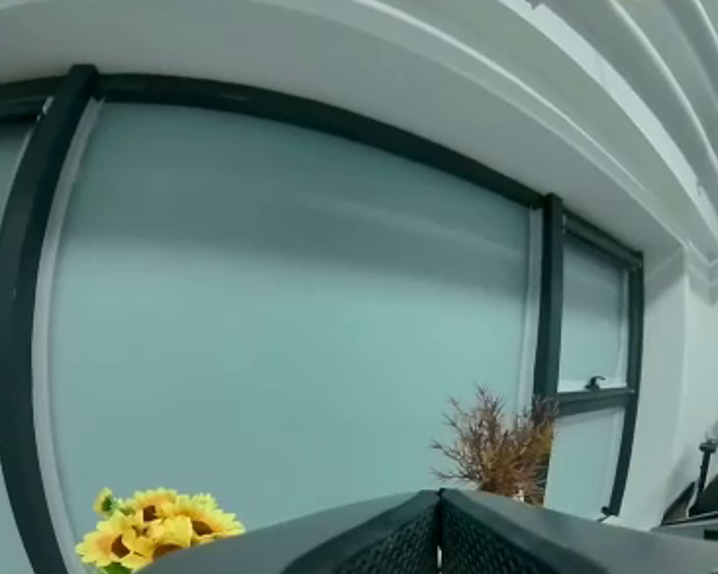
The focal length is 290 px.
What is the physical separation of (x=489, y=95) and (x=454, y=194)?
37.8 centimetres

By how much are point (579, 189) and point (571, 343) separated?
0.690 m

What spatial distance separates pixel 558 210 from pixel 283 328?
1.121 metres

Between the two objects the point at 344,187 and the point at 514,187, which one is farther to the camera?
the point at 514,187

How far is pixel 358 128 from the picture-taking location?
87.4 cm

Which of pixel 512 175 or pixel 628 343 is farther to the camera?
pixel 628 343

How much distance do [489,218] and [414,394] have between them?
70.7cm

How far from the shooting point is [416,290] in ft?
3.020

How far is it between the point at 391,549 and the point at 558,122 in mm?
1078

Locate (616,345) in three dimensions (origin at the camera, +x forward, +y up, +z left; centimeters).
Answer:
(122.9, -28.3, -142.3)

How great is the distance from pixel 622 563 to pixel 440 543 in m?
0.068

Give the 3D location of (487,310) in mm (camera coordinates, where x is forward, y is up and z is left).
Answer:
(993, -76, -456)

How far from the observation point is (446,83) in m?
0.689

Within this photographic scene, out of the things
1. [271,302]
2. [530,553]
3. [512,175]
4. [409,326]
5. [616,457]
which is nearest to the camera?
[530,553]

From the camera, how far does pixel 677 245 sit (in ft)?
3.499

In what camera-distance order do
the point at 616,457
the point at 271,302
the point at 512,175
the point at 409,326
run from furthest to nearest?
the point at 616,457
the point at 512,175
the point at 409,326
the point at 271,302

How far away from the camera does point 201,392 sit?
0.714 metres

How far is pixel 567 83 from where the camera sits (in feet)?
2.459

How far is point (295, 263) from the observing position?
830 millimetres

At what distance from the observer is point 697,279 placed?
47.89 inches

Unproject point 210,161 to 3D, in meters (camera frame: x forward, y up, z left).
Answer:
(0.802, 0.344, 0.408)

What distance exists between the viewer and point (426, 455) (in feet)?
2.786

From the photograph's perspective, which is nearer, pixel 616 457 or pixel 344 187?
pixel 344 187
